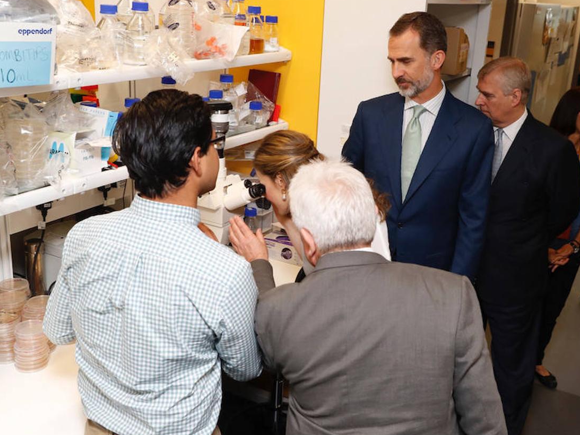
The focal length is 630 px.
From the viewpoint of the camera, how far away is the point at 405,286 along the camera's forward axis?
1324mm

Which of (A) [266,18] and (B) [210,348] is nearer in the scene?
(B) [210,348]

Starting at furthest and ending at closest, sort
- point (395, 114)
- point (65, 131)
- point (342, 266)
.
1. point (395, 114)
2. point (65, 131)
3. point (342, 266)

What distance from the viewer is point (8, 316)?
6.74ft

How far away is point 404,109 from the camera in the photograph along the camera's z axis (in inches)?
96.6

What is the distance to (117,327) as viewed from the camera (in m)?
1.39

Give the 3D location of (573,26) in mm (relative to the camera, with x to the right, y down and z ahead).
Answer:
(2953, -1993, 6504)

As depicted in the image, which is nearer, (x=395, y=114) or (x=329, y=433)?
(x=329, y=433)

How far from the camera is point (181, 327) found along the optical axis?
134 centimetres

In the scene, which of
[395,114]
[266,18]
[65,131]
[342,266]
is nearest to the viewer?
[342,266]

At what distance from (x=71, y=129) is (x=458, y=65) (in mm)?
1916

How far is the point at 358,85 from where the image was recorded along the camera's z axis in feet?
9.68

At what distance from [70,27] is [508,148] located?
1.76m

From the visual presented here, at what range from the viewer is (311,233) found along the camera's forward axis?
4.56 feet

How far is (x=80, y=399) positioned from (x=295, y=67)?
1.93 m

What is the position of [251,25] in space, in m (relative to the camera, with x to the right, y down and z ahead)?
(-0.18, -0.91, 2.97)

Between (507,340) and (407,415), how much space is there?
153 cm

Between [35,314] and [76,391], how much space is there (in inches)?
13.8

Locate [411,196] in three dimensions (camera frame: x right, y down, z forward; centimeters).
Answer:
(46, -8, 235)

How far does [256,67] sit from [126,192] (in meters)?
0.99

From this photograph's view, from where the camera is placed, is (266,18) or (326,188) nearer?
(326,188)

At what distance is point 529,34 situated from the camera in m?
4.73

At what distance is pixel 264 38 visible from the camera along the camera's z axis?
3066 mm
